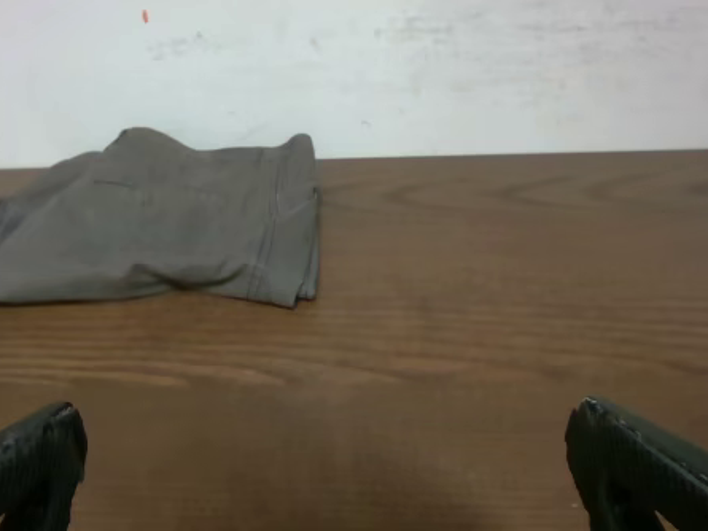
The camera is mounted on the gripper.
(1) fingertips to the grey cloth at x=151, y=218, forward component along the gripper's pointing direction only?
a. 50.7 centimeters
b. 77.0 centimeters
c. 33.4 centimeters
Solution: c
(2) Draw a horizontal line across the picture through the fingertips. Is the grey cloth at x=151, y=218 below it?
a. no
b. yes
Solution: a
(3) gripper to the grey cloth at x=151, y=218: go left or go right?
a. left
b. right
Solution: a
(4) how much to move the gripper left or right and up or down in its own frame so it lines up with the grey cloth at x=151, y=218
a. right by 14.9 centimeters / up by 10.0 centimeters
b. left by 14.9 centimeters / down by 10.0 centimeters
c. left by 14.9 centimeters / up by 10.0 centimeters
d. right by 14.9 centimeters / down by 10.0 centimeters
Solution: b
